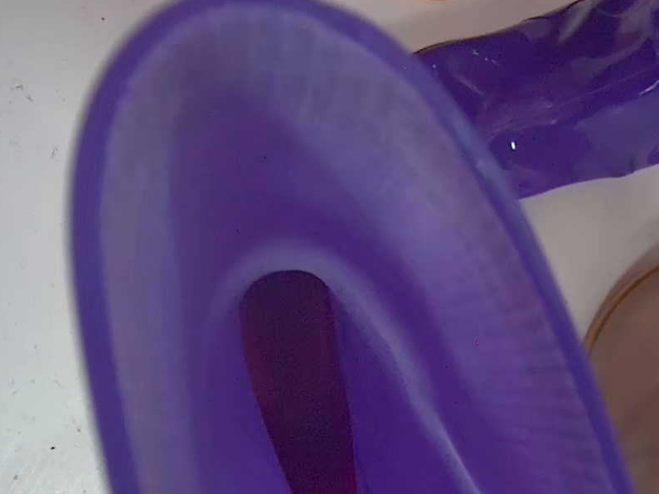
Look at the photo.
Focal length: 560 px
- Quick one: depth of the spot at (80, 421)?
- 30.3 centimeters
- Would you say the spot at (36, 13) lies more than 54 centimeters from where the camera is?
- no
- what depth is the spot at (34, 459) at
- 29.9 centimeters
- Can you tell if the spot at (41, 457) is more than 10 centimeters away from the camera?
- yes
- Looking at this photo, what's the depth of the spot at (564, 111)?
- 27.3 centimeters
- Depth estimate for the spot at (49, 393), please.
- 30.3 centimeters
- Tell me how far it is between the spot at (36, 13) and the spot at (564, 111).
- 26.2 centimeters
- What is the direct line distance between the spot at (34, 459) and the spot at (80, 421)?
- 2.5 centimeters
